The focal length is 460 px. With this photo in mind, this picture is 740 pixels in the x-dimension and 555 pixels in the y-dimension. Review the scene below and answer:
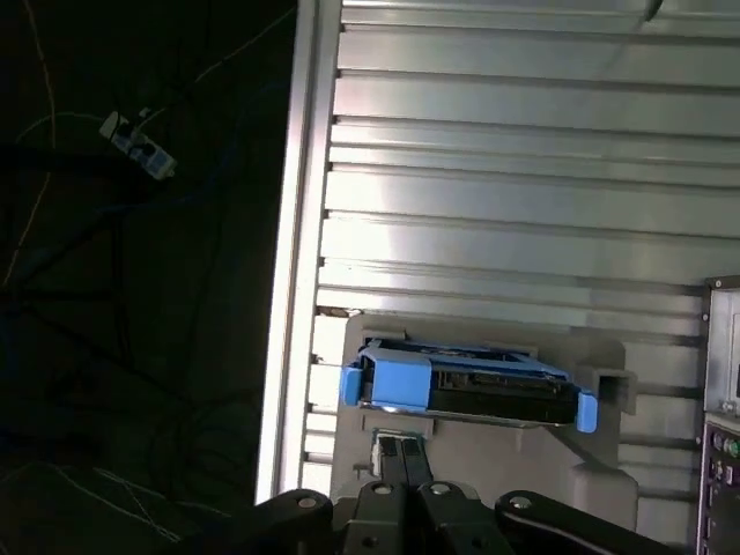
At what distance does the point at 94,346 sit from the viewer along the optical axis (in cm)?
111.9

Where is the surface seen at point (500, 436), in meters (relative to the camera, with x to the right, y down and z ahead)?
(0.100, 0.118, 0.352)

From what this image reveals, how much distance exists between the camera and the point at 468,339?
1.185 ft

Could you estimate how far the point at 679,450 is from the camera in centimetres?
35.0

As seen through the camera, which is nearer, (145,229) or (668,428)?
(668,428)

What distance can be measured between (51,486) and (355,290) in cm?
135.3

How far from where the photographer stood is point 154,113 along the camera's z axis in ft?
4.135

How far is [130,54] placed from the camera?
1.269 m

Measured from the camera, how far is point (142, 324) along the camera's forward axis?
124.1cm

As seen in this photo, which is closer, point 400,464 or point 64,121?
point 400,464

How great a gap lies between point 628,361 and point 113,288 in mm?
1272

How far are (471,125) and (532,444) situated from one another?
252 mm

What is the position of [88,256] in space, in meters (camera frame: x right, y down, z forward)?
(-0.778, -0.076, 1.252)

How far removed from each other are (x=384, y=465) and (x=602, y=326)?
0.940 feet

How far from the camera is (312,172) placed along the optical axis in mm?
380

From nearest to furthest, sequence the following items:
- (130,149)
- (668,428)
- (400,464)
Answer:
(400,464), (668,428), (130,149)

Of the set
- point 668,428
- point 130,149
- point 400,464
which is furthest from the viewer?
point 130,149

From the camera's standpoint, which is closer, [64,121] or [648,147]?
[648,147]

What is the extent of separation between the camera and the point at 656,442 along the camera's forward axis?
0.351m

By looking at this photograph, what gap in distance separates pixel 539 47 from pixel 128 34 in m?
1.319

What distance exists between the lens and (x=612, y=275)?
36.0cm

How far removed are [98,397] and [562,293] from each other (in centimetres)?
129.5

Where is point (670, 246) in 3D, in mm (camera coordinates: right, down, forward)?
(236, -29, 357)
